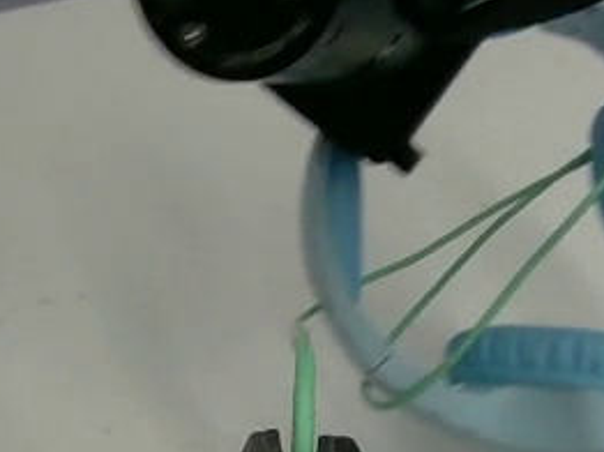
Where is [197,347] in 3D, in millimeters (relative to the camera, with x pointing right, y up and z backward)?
(-62, -72, -536)

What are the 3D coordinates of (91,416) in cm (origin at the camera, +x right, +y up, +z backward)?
(-11.7, -10.6, -49.8)

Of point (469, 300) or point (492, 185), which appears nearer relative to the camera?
point (469, 300)

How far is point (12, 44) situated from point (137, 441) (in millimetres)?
328

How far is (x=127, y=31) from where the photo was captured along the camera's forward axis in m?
0.698

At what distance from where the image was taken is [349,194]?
339 mm

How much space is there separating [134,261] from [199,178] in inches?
3.21

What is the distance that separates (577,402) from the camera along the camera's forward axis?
0.314m

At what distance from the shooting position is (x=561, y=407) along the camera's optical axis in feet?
1.036

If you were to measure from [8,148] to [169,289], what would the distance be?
0.153m

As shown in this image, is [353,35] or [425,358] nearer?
[353,35]

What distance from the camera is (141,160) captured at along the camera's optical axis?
621 millimetres

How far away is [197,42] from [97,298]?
0.354 metres

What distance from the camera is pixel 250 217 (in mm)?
605

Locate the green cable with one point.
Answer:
(300, 407)

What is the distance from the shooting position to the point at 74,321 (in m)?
0.534

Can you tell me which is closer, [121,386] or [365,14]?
[365,14]

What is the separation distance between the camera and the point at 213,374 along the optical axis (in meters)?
0.527
